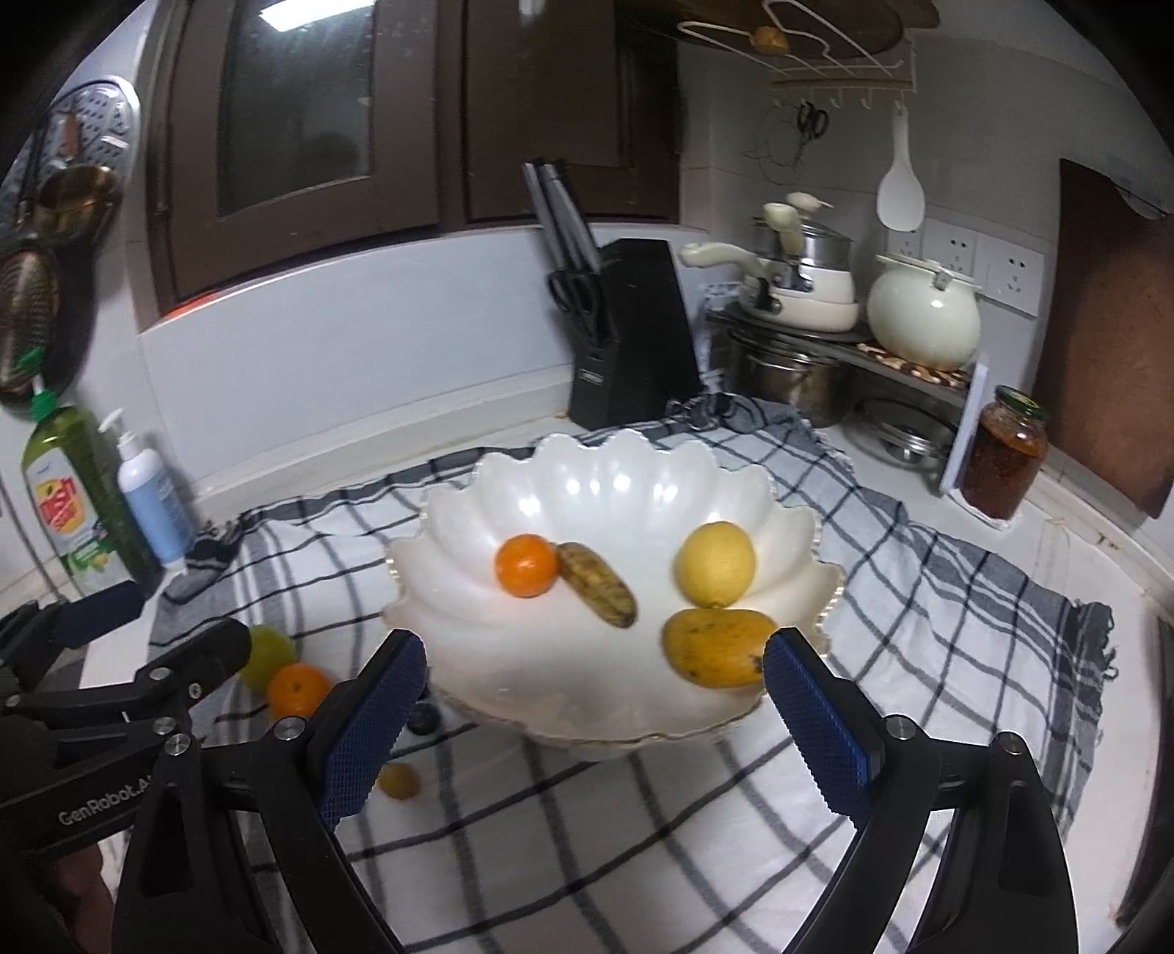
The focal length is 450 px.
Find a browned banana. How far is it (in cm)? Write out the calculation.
Pixel: (596, 583)
Edges: (580, 599), (611, 567)
Span in the image = √((611 - 580)² + (599 - 567)²) = 45 px
Real span ≈ 2.9 cm
Depth = focal length × real span / span in the image = 450 × 2.9 / 45 = 29.0 cm
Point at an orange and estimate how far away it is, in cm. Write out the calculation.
Pixel: (524, 565)
Edges: (493, 566), (559, 566)
Span in the image = 559 - 493 = 66 px
Real span ≈ 4.7 cm
Depth = focal length × real span / span in the image = 450 × 4.7 / 66 = 32.0 cm
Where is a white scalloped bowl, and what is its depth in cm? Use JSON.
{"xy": [624, 506], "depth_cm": 38.5}
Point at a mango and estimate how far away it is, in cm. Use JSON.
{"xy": [715, 647], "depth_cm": 23.5}
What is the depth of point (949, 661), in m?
0.248
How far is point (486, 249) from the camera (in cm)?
45.1
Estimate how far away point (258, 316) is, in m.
0.344
